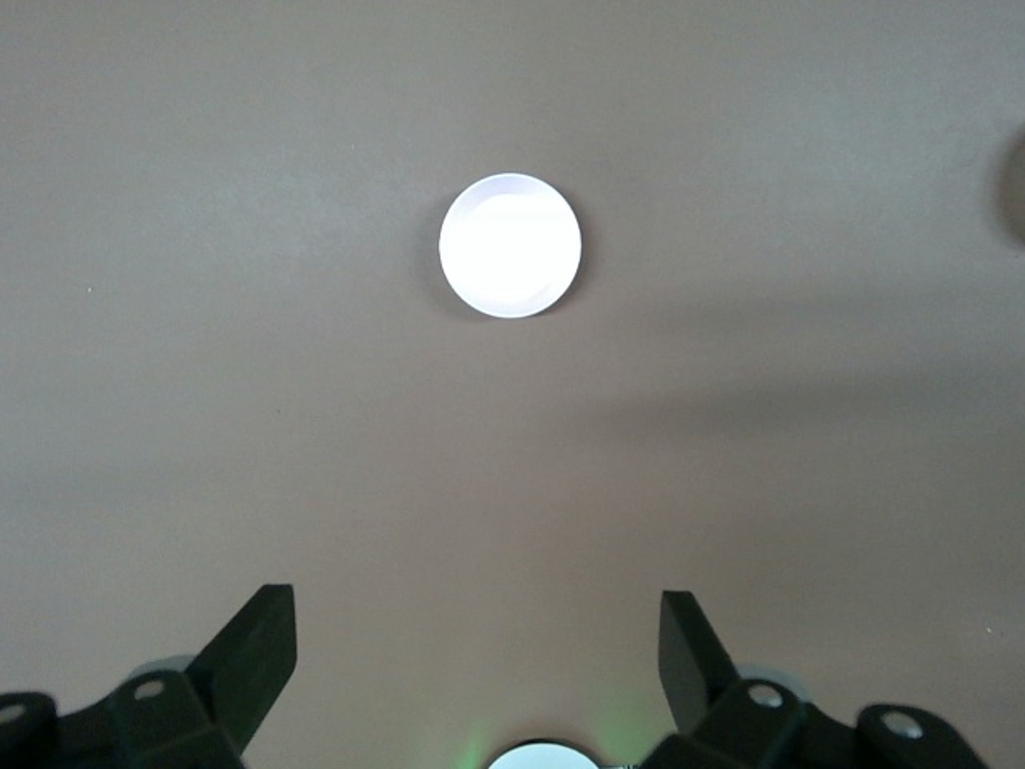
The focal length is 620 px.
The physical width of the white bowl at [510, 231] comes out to 12.3 cm.
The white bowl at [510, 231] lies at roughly 56.2 cm from the camera.
